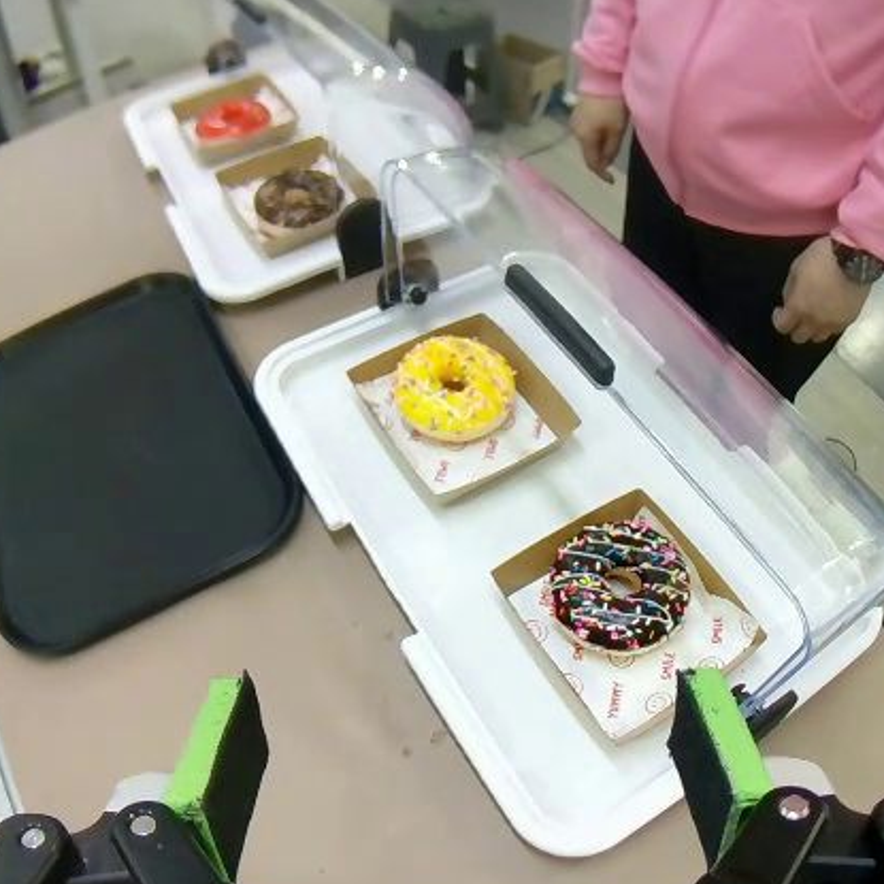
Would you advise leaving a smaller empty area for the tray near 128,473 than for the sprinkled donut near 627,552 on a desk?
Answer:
No
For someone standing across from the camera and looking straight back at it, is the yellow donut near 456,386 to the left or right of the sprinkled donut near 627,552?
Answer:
Right
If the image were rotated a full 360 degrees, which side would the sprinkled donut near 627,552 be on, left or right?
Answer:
Right
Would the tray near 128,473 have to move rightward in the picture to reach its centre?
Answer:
Yes
